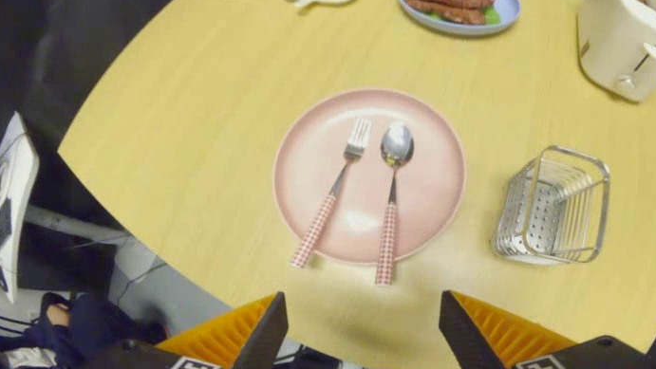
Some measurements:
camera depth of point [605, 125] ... 27 cm
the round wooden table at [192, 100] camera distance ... 40 cm
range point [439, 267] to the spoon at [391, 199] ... 9 cm
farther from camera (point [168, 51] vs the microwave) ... not in frame
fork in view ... true
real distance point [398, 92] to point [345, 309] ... 26 cm
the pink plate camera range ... 31 cm
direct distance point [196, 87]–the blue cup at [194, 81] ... no blue cup in this image
